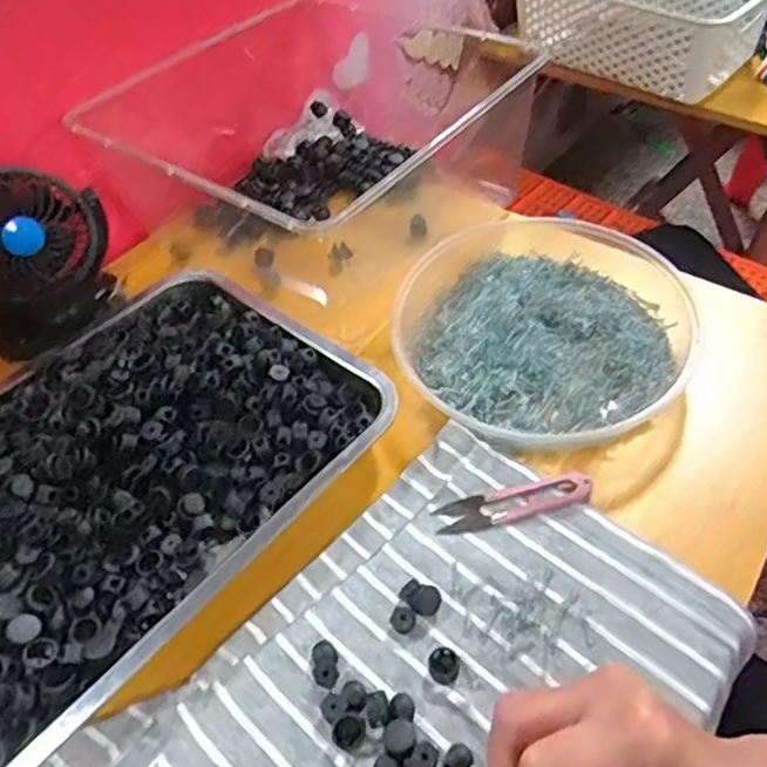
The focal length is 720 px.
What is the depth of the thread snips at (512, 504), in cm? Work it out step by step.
Edge pixels: (433, 516), (591, 481)
Physical size: about 10.4 cm
Size in the image = sqrt((591 - 433)^2 + (516 - 481)^2) = 162 px
Depth = focal length * physical size / size in the image = 720 * 10.4 / 162 = 46.2 cm
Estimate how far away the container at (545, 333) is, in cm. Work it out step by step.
Edge pixels: (391, 333), (699, 333)
Physical size: about 23.8 cm
Size in the image = 699 - 391 = 308 px
Depth = focal length * physical size / size in the image = 720 * 23.8 / 308 = 55.6 cm
